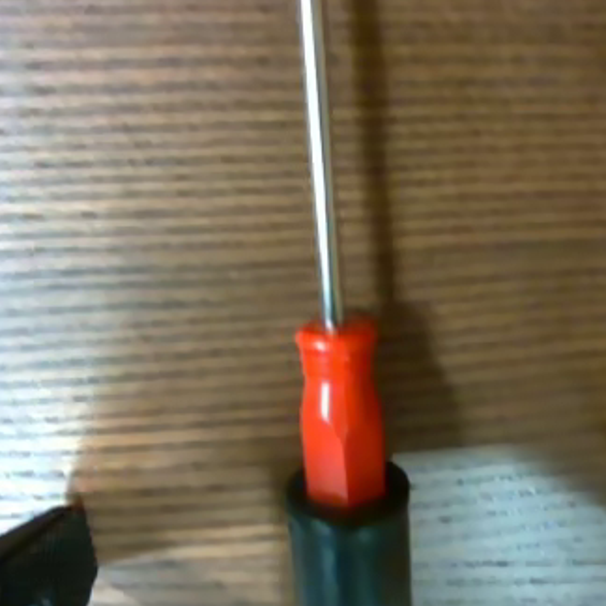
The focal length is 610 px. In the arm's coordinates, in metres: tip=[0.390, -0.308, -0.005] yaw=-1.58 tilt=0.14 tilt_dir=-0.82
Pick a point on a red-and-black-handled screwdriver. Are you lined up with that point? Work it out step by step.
Red-and-black-handled screwdriver: pixel (339, 432)
Where the gripper would land: (386, 540)
Error right in the picture ≈ -0.006 m
Error up in the picture ≈ 0.025 m
Picture right, in the arm's axes = (cos(yaw), sin(yaw)) = (cos(-1.58), sin(-1.58)) = (-0.009, -1.000)
Picture up, in the arm's axes = (-sin(yaw), cos(yaw)) = (1.000, -0.009)
Move = error right × picture right + error up × picture up = -0.006 × (-0.009, -1.000) + 0.025 × (1.000, -0.009) = (0.025, 0.006) m
Goal = tip + move = (0.390, -0.308) + (0.025, 0.006) = (0.415, -0.302) m
Length of the move = √(0.025² + 0.006²) = 0.026 m
Lined up (within 0.02 m)? 0.026 ≥ 0.02, so no
